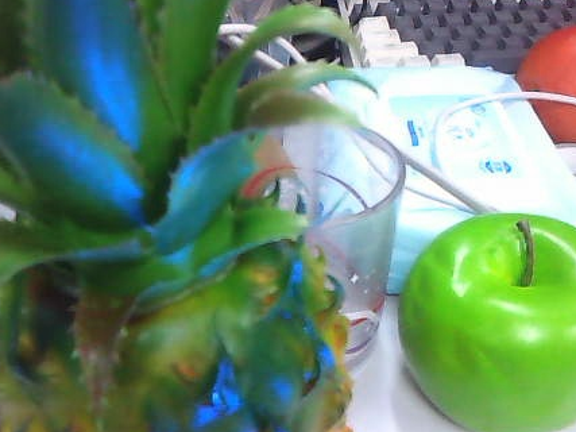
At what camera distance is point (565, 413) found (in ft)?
0.679

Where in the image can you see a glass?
(347, 223)

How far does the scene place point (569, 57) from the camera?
35.7cm

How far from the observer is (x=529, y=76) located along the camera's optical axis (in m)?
0.366

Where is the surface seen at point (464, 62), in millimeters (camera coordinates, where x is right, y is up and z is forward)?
(117, 101, 410)

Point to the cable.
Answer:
[529, 100]

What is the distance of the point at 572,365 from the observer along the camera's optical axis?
0.643 ft

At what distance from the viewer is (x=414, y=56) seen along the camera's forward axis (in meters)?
0.422

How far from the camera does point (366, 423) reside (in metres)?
0.236

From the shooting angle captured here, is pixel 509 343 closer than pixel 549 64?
Yes

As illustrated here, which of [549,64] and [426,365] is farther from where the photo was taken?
[549,64]

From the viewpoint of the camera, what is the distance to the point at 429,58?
426 mm

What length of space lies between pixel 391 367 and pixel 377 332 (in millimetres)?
18

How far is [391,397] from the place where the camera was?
0.246 m

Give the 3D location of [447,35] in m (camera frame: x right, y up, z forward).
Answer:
(0.111, 0.126, 0.435)

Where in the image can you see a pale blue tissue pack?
[475,146]

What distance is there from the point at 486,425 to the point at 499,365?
0.030 meters

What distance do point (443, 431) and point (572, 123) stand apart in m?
0.210

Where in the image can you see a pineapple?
[166, 344]

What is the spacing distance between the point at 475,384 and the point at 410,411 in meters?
0.046
